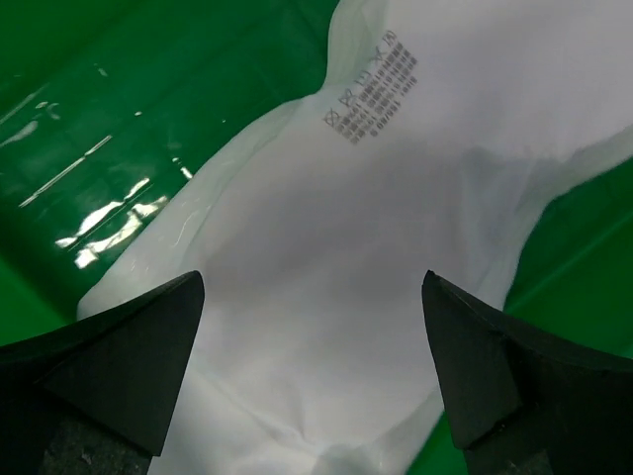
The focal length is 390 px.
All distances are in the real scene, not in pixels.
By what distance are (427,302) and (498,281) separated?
2.40 inches

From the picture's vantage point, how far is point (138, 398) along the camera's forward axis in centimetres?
10.1

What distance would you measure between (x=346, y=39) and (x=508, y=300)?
0.15 m

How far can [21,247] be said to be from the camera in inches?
6.56

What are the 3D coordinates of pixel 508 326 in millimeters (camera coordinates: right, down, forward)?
(45, 22, 94)

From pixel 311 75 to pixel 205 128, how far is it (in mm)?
52

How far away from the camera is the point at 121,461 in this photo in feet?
0.30

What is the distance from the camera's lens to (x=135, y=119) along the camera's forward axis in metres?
0.17

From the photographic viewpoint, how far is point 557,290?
0.20m

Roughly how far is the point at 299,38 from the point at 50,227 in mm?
135

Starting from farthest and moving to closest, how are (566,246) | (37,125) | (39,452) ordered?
1. (566,246)
2. (37,125)
3. (39,452)

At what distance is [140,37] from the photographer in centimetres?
15.8

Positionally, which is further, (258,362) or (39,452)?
(258,362)

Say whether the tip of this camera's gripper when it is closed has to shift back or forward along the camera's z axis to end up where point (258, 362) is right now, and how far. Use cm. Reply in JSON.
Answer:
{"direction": "forward", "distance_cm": 2.0}

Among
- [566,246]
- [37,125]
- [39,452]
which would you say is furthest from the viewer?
[566,246]

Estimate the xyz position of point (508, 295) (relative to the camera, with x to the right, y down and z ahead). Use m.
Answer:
(0.098, 0.032, 0.205)

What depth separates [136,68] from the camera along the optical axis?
0.528 feet

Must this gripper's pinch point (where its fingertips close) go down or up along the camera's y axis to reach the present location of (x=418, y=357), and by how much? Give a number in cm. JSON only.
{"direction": "down", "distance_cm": 3.4}

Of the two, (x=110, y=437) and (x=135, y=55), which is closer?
(x=110, y=437)

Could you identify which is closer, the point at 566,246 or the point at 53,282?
the point at 53,282

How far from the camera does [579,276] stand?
202 mm

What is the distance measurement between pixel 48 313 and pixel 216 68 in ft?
0.43

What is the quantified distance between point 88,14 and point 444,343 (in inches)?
6.91

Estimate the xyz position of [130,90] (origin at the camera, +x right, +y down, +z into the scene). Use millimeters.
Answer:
(-82, -61, 162)

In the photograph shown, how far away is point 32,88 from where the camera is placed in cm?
15.4

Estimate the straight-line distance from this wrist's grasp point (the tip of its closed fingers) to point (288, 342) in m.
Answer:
0.03

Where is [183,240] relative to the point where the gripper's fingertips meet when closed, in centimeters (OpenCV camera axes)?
(-5.5, -1.6, 1.6)
